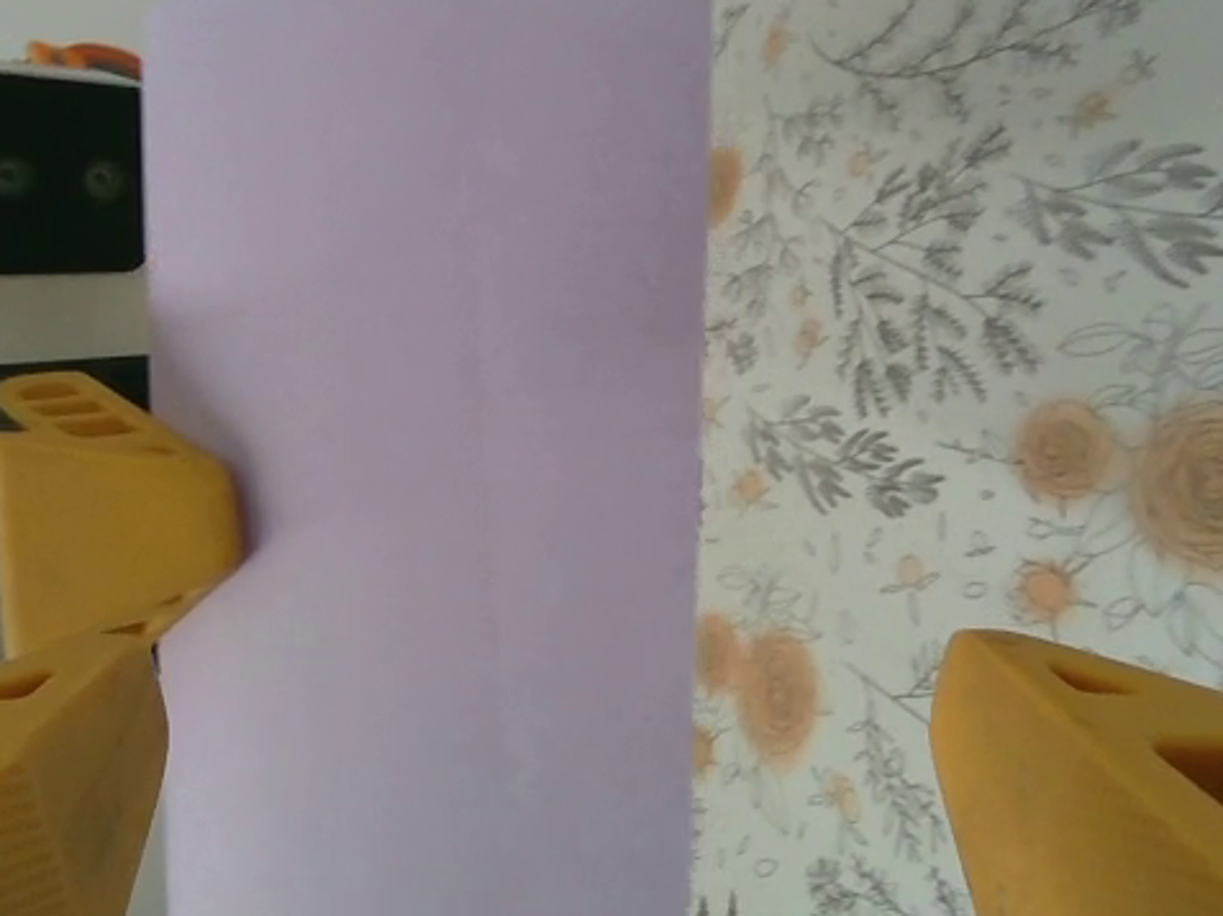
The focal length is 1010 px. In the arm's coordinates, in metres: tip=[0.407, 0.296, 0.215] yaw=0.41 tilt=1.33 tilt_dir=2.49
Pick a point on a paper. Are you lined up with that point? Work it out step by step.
Paper: at (429, 168)
Going straight down, the gripper lands: right of the picture
Offset right in the picture ≈ -0.015 m
Offset up in the picture ≈ 0.069 m
Picture right, in the arm's axes = (cos(yaw), sin(yaw)) = (cos(0.41), sin(0.41)) = (0.917, 0.399)
Picture up, in the arm's axes = (-sin(yaw), cos(yaw)) = (-0.399, 0.917)
Move = offset right × picture right + offset up × picture up = -0.015 × (0.917, 0.399) + 0.069 × (-0.399, 0.917) = (-0.041, 0.057) m
Goal = tip + move = (0.407, 0.296) + (-0.041, 0.057) = (0.366, 0.353) m
Length of the move = √((-0.041)² + 0.057²) = 0.070 m
Lined up (within 0.02 m)? 0.070 ≥ 0.02, so no
